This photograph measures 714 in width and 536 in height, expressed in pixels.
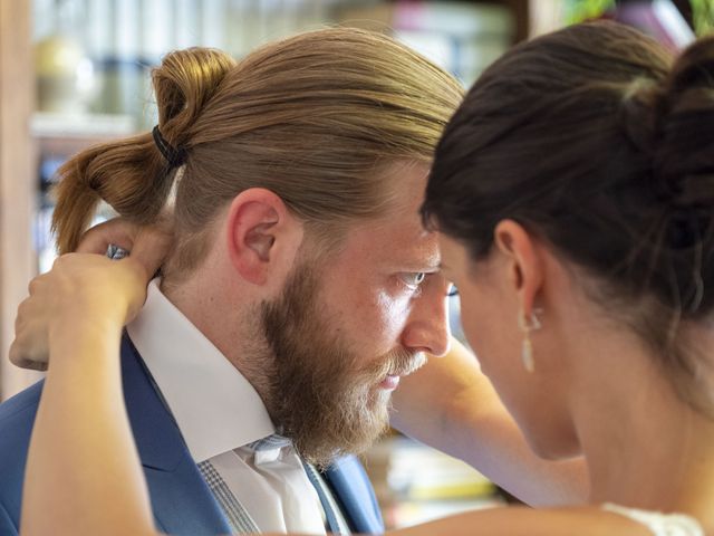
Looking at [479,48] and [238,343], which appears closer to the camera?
[238,343]

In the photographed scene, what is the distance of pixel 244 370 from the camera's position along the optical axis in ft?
4.78

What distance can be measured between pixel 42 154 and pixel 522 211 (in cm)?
214

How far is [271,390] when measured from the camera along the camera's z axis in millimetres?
1465

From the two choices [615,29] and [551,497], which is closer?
[615,29]

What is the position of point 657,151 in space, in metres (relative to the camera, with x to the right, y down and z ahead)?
(0.25, -0.10, 0.93)

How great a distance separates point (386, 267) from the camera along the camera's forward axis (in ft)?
4.73

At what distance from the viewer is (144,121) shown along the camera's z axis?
3137 millimetres

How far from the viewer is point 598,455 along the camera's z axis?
102 centimetres

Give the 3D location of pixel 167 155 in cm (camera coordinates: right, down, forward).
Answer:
(-25, -15, 149)

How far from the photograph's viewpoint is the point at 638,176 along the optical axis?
0.95 meters

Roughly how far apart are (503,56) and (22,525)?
63cm

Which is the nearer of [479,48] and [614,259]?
[614,259]

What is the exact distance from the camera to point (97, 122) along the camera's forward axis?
300 cm

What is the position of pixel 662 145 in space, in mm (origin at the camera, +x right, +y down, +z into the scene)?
(254, -102, 935)

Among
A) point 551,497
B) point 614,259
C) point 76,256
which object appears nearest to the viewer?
point 614,259

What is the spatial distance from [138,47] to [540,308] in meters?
2.46

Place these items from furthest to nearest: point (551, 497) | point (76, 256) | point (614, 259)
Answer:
1. point (551, 497)
2. point (76, 256)
3. point (614, 259)

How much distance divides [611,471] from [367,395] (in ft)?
1.80

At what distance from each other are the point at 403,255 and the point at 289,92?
0.25 m

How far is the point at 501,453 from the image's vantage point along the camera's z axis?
5.50 ft

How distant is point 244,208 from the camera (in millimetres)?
1400

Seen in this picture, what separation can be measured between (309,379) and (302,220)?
212 millimetres
